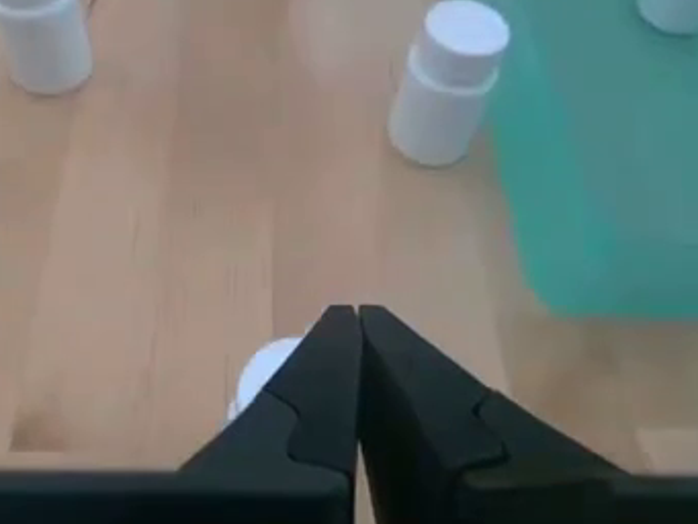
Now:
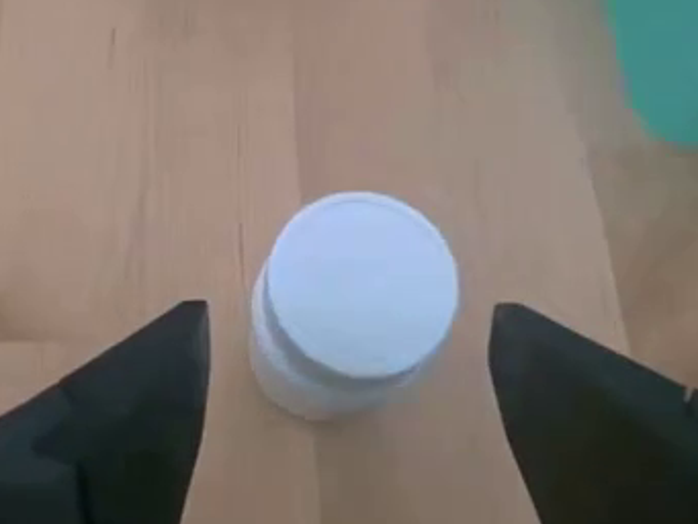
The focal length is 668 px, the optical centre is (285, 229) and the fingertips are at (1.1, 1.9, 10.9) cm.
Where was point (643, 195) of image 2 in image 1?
[540, 351]
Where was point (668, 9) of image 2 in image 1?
[547, 214]
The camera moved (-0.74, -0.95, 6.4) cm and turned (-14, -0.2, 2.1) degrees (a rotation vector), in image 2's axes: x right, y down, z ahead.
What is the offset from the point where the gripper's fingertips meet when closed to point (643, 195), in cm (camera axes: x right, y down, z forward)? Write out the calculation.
Match in image 1: (540, 351)
Lens distortion: small
Corrected for the turn = (540, 351) rotated by (14, 0.2, -2.1) degrees = (541, 177)
Parallax in x = 541 − 643 = -102 px
Pixels from centre = 541 − 285 = 256 px
Depth = (focal length × move right − pixels from centre × move ahead) ÷ parallax = (668 × (-0.74) − 256 × 6.4) ÷ (-102) = (-494.32 − 1638.4) ÷ (-102) = -2132.72 ÷ (-102) = 20.9 cm
Right of the camera = (x − centre x) × depth ÷ focal length = (643 − 285) × 20.9 ÷ 668 = 11.2 cm
Down from the camera = (y − centre y) × depth ÷ focal length = (195 − 229) × 20.9 ÷ 668 = -1.1 cm
From the fingertips = (right, down, depth) − fingertips = (11.2, -1.1, 20.9) − (1.1, 1.9, 10.9) = (10.1, -3.0, 10.0) cm
Between the fingers? no
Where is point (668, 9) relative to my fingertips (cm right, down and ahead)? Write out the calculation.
Match in image 1: (547, 214)
Lens distortion: small
Corrected for the turn = (547, 214) rotated by (14, 0.2, -2.1) degrees = (556, 36)
Parallax in x = 556 − 668 = -112 px
Pixels from centre = 556 − 285 = 271 px
Depth = (focal length × move right − pixels from centre × move ahead) ÷ parallax = (668 × (-0.74) − 271 × 6.4) ÷ (-112) = (-494.32 − 1734.4) ÷ (-112) = -2228.72 ÷ (-112) = 19.9 cm
Right of the camera ≈ 11.6 cm
Down from the camera ≈ -6.6 cm
From the fingertips = (right, down, depth) − fingertips = (11.6, -6.6, 19.9) − (1.1, 1.9, 10.9) = (10.5, -8.5, 9.0) cm
Between the fingers? no
